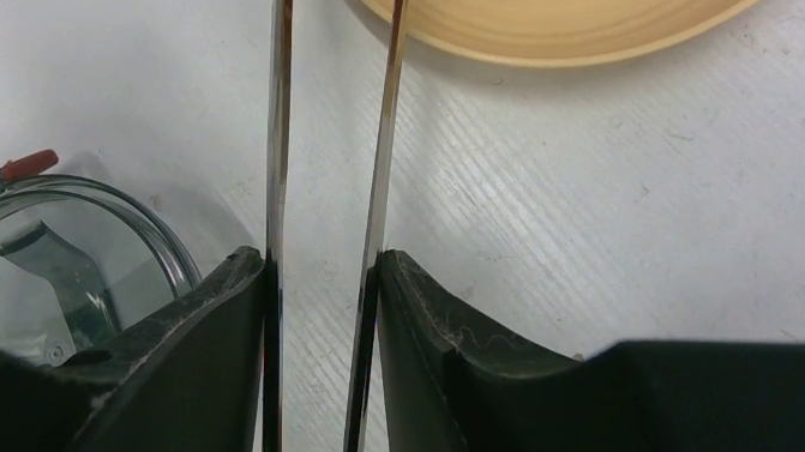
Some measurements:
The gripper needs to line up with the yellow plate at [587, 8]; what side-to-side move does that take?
Approximately 10.2 cm to the right.
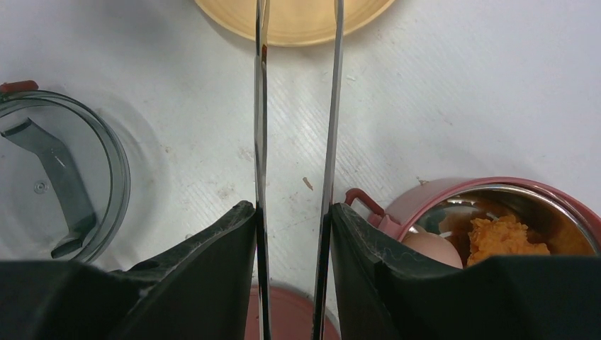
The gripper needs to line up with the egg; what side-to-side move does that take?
Approximately 8.9 cm to the right.
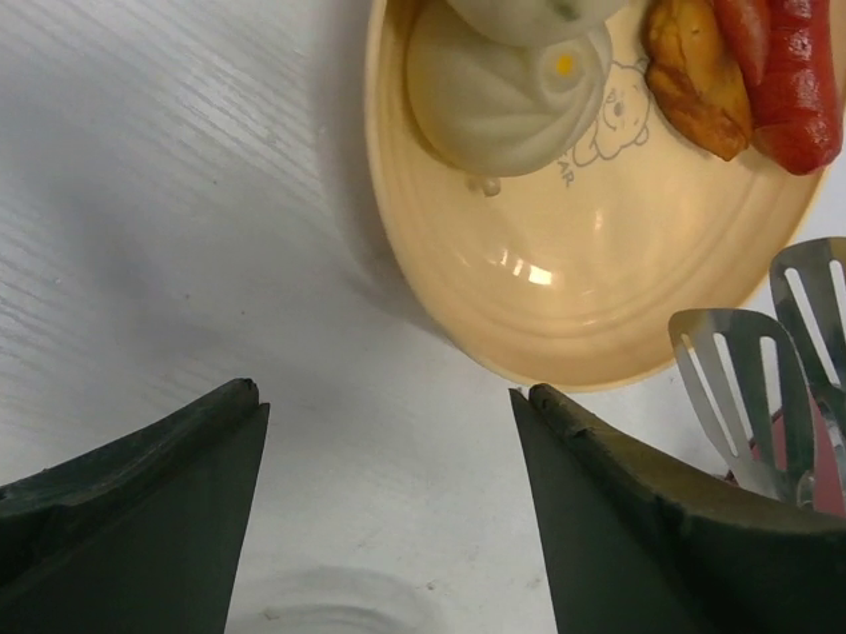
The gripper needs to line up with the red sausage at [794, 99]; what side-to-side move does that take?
Approximately 13.9 cm to the right.
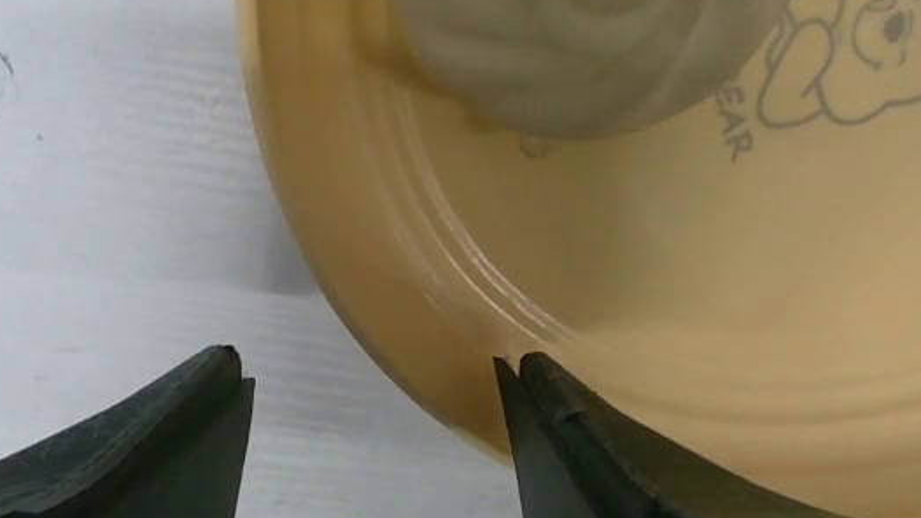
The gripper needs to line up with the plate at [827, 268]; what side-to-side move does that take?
Approximately 9.0 cm to the right.
